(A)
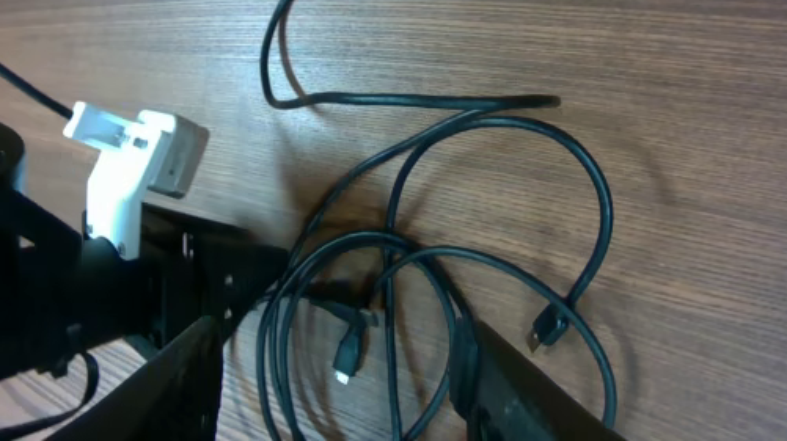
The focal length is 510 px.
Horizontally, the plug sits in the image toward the right.
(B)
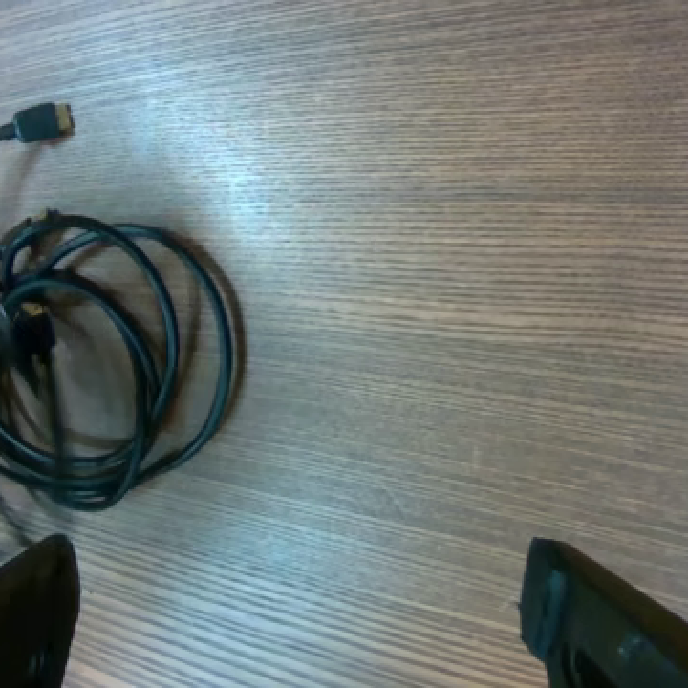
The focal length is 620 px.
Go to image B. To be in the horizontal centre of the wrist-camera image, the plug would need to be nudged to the right.
